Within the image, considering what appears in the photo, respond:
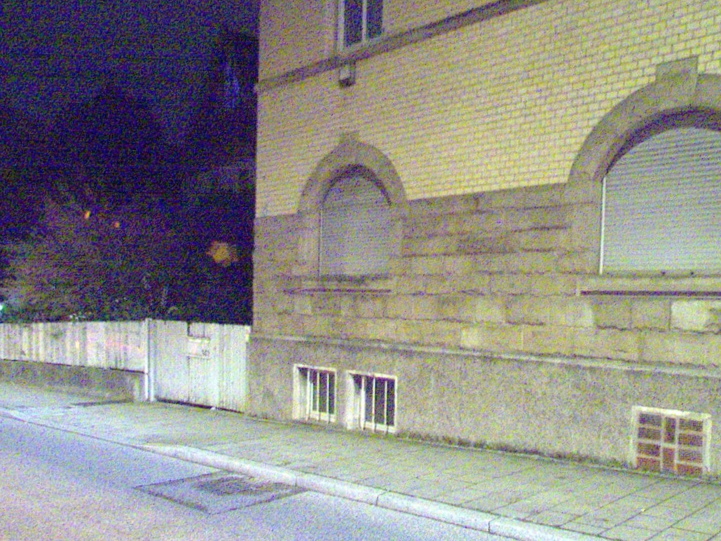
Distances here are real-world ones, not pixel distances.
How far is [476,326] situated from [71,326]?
1169cm

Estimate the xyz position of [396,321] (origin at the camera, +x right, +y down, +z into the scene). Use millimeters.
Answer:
(462, 621, 8822)

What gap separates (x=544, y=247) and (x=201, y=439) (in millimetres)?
5043

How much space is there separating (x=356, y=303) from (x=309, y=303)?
1.01 m

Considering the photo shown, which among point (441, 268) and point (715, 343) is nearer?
point (715, 343)

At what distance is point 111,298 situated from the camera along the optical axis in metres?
18.6

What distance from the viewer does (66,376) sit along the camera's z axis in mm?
16569

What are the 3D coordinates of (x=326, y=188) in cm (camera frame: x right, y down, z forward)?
(-45, -114, 1025)

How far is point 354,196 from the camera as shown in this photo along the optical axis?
389 inches

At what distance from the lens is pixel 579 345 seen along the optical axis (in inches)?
268

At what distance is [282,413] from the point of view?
34.3 ft

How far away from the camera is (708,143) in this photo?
20.3 feet

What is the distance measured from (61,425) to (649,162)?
370 inches

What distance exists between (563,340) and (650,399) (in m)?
1.12

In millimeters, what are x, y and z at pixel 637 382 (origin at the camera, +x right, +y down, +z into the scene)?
(2599, 1016, 6225)

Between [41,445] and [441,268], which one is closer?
[441,268]

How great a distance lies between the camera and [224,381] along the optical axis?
11948 mm

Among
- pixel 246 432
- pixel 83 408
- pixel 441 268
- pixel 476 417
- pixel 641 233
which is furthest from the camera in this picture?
pixel 83 408

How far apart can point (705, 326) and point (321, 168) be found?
19.3ft

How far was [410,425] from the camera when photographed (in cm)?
847

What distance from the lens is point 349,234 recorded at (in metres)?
9.97

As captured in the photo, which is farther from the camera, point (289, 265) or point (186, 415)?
point (186, 415)

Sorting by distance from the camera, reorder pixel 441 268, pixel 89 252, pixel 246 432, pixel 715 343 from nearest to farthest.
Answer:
pixel 715 343, pixel 441 268, pixel 246 432, pixel 89 252
